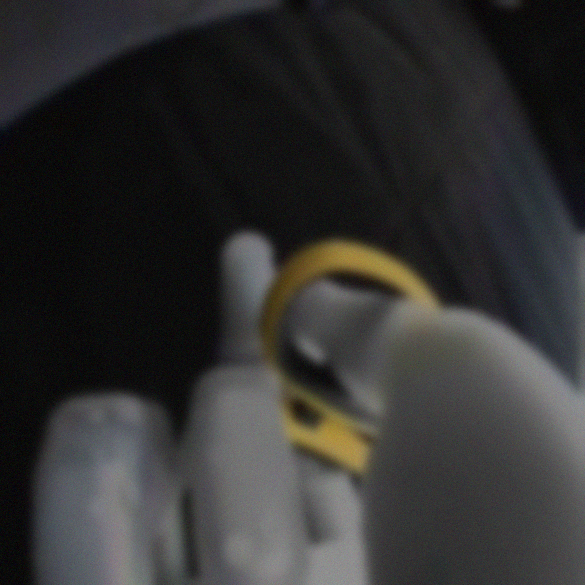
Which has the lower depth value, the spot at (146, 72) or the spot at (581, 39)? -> spot at (146, 72)
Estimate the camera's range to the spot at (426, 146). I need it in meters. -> 1.01
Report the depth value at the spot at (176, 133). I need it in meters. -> 0.57
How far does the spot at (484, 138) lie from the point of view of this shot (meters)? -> 1.33
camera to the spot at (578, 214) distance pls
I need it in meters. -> 2.05
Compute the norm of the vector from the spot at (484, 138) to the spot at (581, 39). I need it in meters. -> 1.34
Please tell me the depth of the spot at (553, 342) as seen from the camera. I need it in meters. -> 1.23
